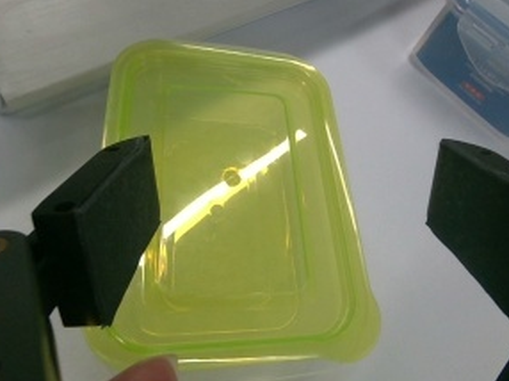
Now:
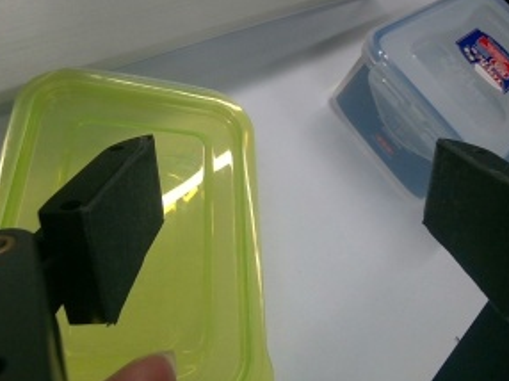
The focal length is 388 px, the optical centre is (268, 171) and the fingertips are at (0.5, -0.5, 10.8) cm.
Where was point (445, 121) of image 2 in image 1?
out of view
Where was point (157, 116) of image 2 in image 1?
[240, 81]
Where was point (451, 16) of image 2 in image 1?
out of view
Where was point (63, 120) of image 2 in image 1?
[155, 88]
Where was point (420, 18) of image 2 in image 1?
out of view
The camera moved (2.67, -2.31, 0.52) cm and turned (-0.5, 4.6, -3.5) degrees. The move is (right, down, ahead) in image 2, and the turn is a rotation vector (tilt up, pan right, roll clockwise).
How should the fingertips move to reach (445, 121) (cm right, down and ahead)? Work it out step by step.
In image 1: out of view, so can't triangulate
Depth by eye ≈ 23.4 cm
Right of the camera = (x - centre x) · depth / focal length = (445 - 268) · 23.4 / 388 = 10.7 cm
Down from the camera = (y - centre y) · depth / focal length = (121 - 171) · 23.4 / 388 = -3.0 cm
Offset = (right, down, depth) - fingertips = (10.7, -3.0, 23.4) - (0.5, -0.5, 10.8) = (10.2, -2.5, 12.6) cm
Would the fingertips close on that exact spot? no
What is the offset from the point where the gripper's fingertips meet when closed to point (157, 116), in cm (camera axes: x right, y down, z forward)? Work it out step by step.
In image 1: (240, 81)
Lens distortion: small
With the camera's turn undone = (240, 81) rotated by (0.5, -4.6, 3.5) degrees = (214, 74)
Parallax in x = 214 - 157 = 57 px
Pixels from centre = 214 - 268 = -54 px
Depth = (focal length · move right - pixels from centre · move ahead) / parallax = (388 · 2.67 - (-54) · 0.52) / 57 = (1035.96 - (-28.08)) / 57 = 1064.04 / 57 = 18.7 cm
Right of the camera = (x - centre x) · depth / focal length = (157 - 268) · 18.7 / 388 = -5.3 cm
Down from the camera = (y - centre y) · depth / focal length = (116 - 171) · 18.7 / 388 = -2.7 cm
Offset = (right, down, depth) - fingertips = (-5.3, -2.7, 18.7) - (0.5, -0.5, 10.8) = (-5.8, -2.2, 7.9) cm
Would the fingertips close on that exact spot? no
